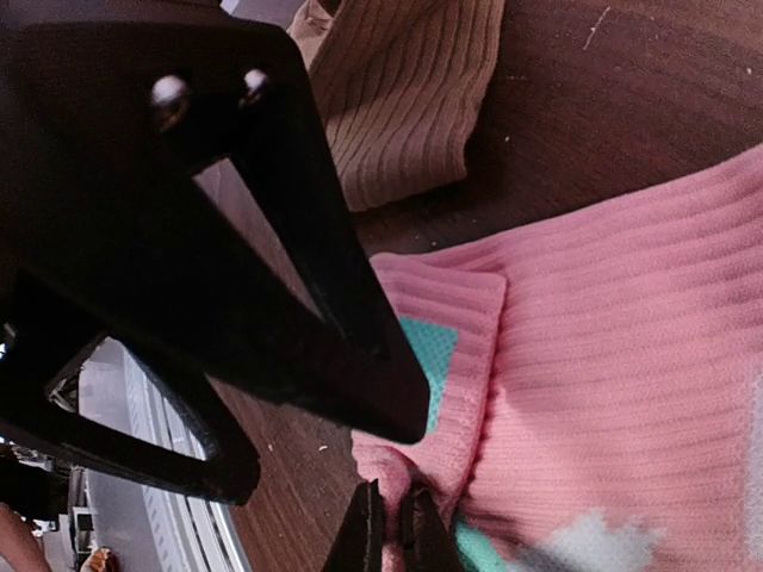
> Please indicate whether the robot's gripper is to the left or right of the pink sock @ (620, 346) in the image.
left
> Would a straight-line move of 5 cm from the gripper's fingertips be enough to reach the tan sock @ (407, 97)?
nope
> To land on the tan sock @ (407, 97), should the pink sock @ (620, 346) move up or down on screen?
up
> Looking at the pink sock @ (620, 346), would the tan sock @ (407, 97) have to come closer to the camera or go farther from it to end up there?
closer
